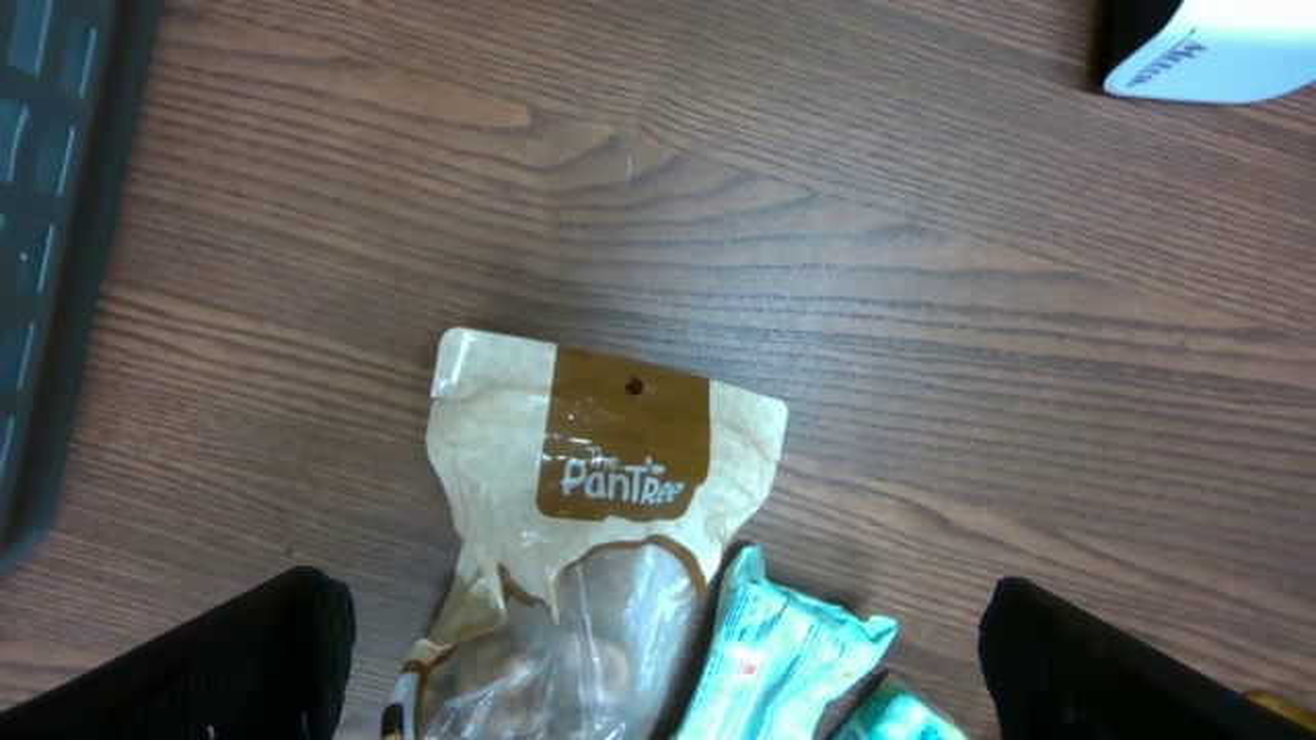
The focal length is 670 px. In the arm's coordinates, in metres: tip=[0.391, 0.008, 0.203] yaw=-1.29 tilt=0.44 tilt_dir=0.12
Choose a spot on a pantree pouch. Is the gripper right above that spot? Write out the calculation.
Pantree pouch: at (605, 455)
Spot straight below the gripper: (625, 453)
Offset right in the picture ≈ -0.008 m
Offset up in the picture ≈ -0.001 m
Picture right, in the arm's axes = (cos(yaw), sin(yaw)) = (cos(-1.29), sin(-1.29)) = (0.277, -0.961)
Picture up, in the arm's axes = (-sin(yaw), cos(yaw)) = (0.961, 0.277)
Move = offset right * picture right + offset up * picture up = -0.008 * (0.277, -0.961) + (-0.001) * (0.961, 0.277) = (-0.003, 0.007) m
Goal = tip + move = (0.391, 0.008) + (-0.003, 0.007) = (0.388, 0.015) m
Distance to move = sqrt((-0.003)^2 + 0.007^2) = 0.008 m
Lined up (within 0.02 m)? 0.008 < 0.02, so yes
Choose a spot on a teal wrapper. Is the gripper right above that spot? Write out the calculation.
Teal wrapper: at (792, 650)
Spot straight below the gripper: (625, 453)
Offset right in the picture ≈ 0.070 m
Offset up in the picture ≈ -0.085 m
Picture right, in the arm's axes = (cos(yaw), sin(yaw)) = (cos(-1.29), sin(-1.29)) = (0.277, -0.961)
Picture up, in the arm's axes = (-sin(yaw), cos(yaw)) = (0.961, 0.277)
Move = offset right * picture right + offset up * picture up = 0.070 * (0.277, -0.961) + (-0.085) * (0.961, 0.277) = (-0.062, -0.091) m
Goal = tip + move = (0.391, 0.008) + (-0.062, -0.091) = (0.329, -0.083) m
Distance to move = sqrt((-0.062)^2 + (-0.091)^2) = 0.110 m
Lined up (within 0.02 m)? 0.110 >= 0.02, so no
